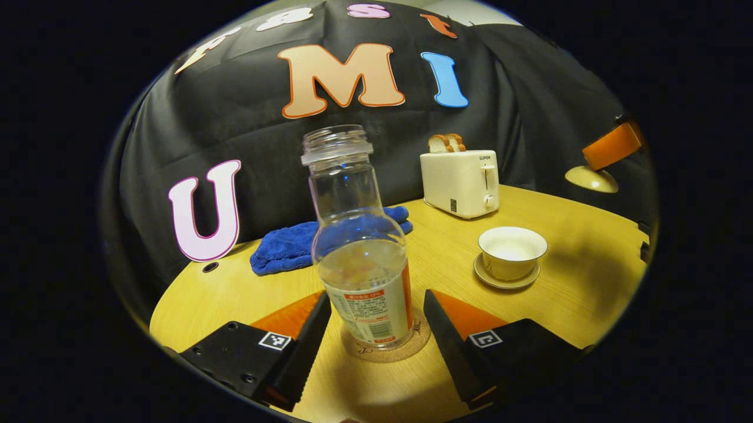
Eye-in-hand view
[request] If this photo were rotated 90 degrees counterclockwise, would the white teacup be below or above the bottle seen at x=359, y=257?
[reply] Above.
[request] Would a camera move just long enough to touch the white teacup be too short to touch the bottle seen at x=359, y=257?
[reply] No.
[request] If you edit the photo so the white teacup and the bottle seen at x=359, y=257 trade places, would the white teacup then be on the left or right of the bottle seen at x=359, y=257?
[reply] Left.
